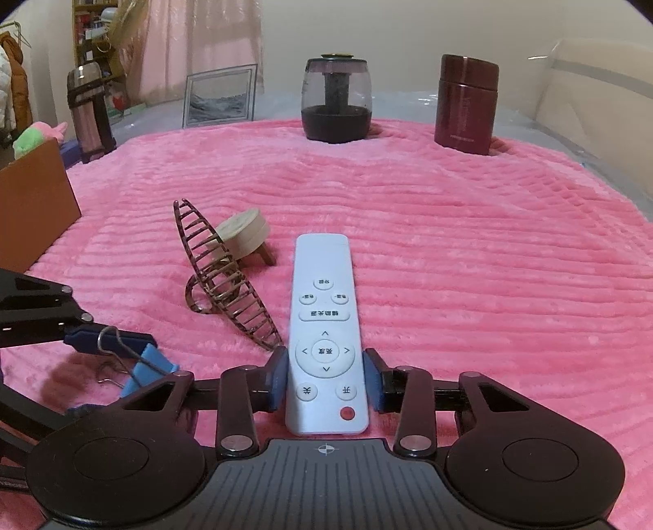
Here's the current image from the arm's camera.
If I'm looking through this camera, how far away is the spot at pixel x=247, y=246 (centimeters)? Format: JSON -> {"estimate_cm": 21.1}
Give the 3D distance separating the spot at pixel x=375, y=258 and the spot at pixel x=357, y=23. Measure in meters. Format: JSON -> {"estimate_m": 1.196}
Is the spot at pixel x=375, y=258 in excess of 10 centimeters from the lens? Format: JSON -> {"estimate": true}
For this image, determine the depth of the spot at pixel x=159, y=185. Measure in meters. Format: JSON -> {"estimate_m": 0.365}
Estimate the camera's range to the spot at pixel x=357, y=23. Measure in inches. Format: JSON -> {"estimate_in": 34.8}
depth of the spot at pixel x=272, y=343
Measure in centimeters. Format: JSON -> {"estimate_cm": 17.5}
